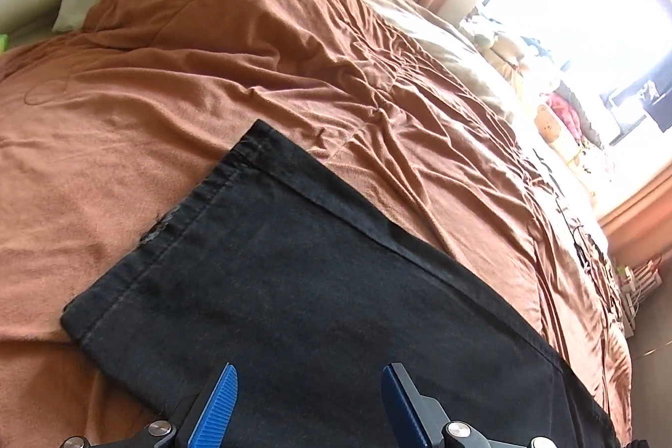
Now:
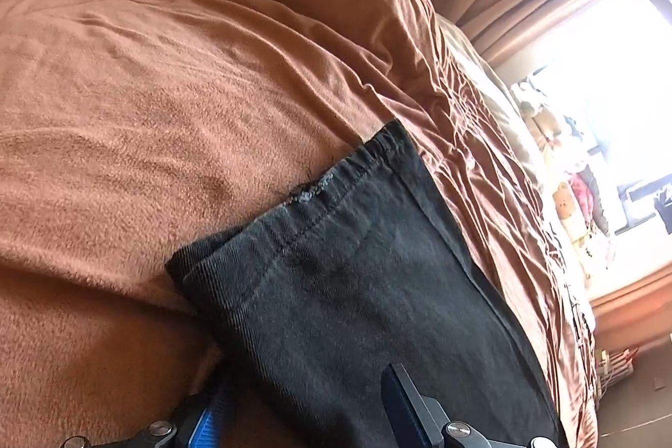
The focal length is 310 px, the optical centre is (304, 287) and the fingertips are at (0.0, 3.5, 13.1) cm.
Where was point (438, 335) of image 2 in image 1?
[307, 314]
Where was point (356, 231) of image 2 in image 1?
[203, 246]
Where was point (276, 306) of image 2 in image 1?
[122, 328]
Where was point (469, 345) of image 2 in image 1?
[365, 313]
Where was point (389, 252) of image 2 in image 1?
[239, 253]
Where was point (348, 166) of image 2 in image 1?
[202, 188]
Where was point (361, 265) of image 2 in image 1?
[198, 276]
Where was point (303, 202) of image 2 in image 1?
[148, 242]
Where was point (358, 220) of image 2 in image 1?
[208, 236]
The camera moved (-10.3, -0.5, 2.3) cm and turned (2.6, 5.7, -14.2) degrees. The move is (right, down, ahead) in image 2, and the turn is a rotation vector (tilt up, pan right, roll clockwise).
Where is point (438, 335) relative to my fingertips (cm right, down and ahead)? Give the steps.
In image 1: (307, 314)
Lens distortion: small
Corrected for the turn = (307, 314) rotated by (-2.6, -5.7, 14.2) degrees = (268, 324)
Shift in x = 268 − 438 = -170 px
Pixels from centre = 268 − 304 = -36 px
Depth = (focal length × move right − pixels from centre × move ahead) / shift = (310 × (-10.3) − (-36) × 2.3) / (-170) = (-3193 − (-82.8)) / (-170) = -3110.2 / (-170) = 18.3 cm
Right of the camera ≈ 8.5 cm
Down from the camera ≈ 3.1 cm
From the fingertips = (right, down, depth) − fingertips = (8.5, 3.1, 18.3) − (0.0, 3.5, 13.1) = (8.5, -0.4, 5.2) cm
Between the fingers? no
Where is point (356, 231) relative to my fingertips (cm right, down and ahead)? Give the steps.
In image 1: (203, 246)
Lens distortion: small
Corrected for the turn = (203, 246) rotated by (-2.6, -5.7, 14.2) degrees = (181, 231)
Shift in x = 181 − 356 = -175 px
Pixels from centre = 181 − 304 = -123 px
Depth = (focal length × move right − pixels from centre × move ahead) / shift = (310 × (-10.3) − (-123) × 2.3) / (-175) = (-3193 − (-282.9)) / (-175) = -2910.1 / (-175) = 16.6 cm
Right of the camera = (x − centre x) × depth / focal length = (356 − 304) × 16.6 / 310 = 2.8 cm
Down from the camera = (y − centre y) × depth / focal length = (231 − 287) × 16.6 / 310 = -3.0 cm
From the fingertips = (right, down, depth) − fingertips = (2.8, -3.0, 16.6) − (0.0, 3.5, 13.1) = (2.8, -6.5, 3.5) cm
Between the fingers? no
